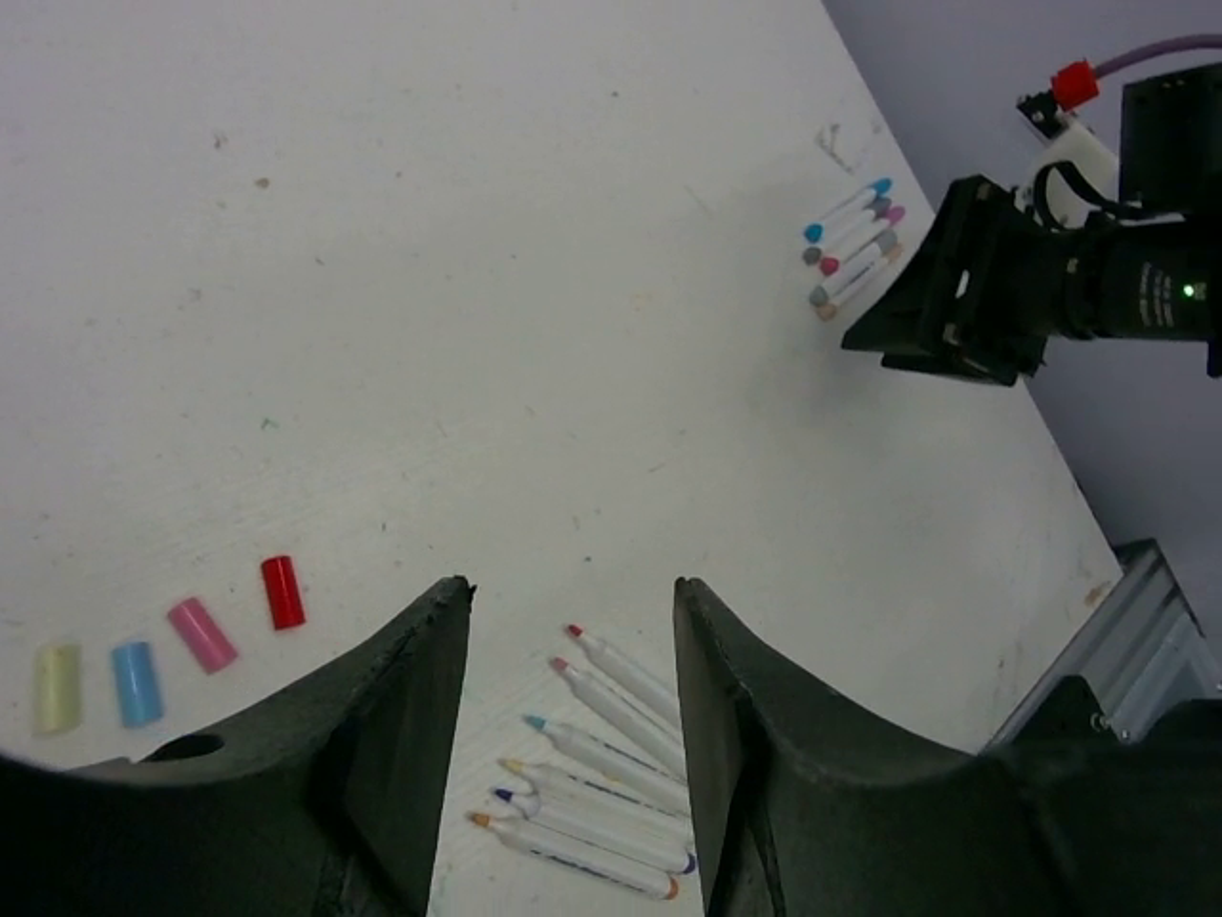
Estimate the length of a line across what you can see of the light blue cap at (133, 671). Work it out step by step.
True size ~ 3.2 cm
Edge pixels: (128, 642), (144, 725)
Size in pixels = sqrt((144 - 128)**2 + (725 - 642)**2) = 85 px
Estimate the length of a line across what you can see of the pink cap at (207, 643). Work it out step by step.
True size ~ 3.0 cm
Edge pixels: (180, 605), (224, 665)
Size in pixels = sqrt((224 - 180)**2 + (665 - 605)**2) = 74 px
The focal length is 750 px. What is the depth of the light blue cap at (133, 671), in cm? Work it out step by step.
Distance from the camera = focal length * true size / size in pixels = 750 * 3.2 / 85 = 28.2 cm
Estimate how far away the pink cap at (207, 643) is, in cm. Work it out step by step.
Distance from the camera = focal length * true size / size in pixels = 750 * 3.0 / 74 = 30.4 cm
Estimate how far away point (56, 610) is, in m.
0.28
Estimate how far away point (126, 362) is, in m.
0.32
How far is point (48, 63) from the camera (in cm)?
33.2
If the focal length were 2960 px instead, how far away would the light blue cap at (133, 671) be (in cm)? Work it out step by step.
Distance from the camera = focal length * true size / size in pixels = 2960 * 3.2 / 85 = 111.4 cm
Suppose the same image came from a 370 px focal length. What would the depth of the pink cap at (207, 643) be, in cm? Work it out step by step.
Distance from the camera = focal length * true size / size in pixels = 370 * 3.0 / 74 = 15.0 cm
